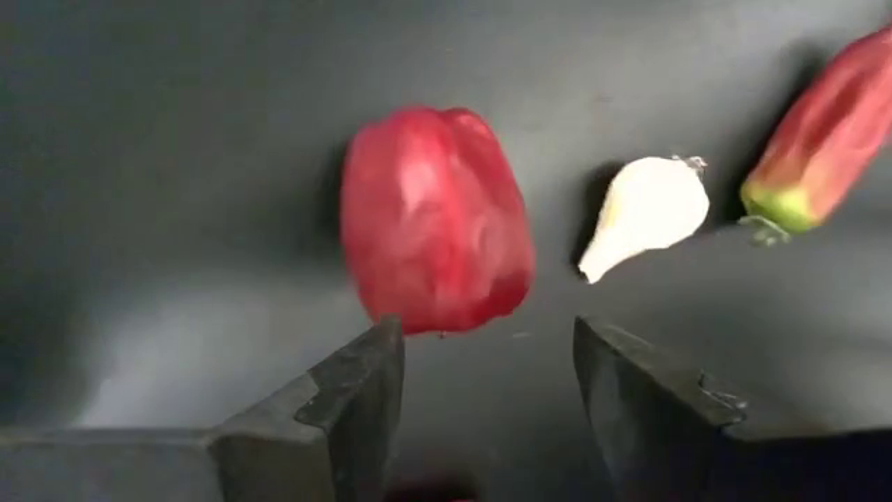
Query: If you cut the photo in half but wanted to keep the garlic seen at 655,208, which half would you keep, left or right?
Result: right
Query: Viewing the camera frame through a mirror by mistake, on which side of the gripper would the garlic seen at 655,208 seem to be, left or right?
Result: left
